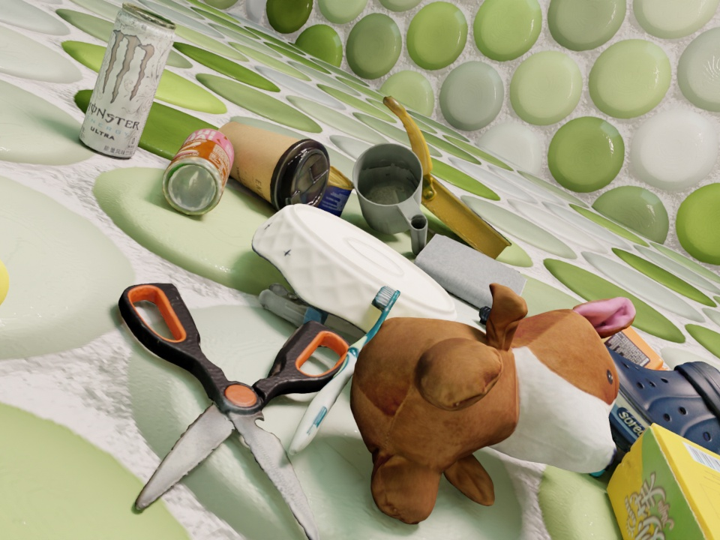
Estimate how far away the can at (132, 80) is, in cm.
70.4
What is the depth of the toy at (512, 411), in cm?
42.7
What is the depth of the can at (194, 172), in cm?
71.0
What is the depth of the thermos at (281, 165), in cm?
80.1
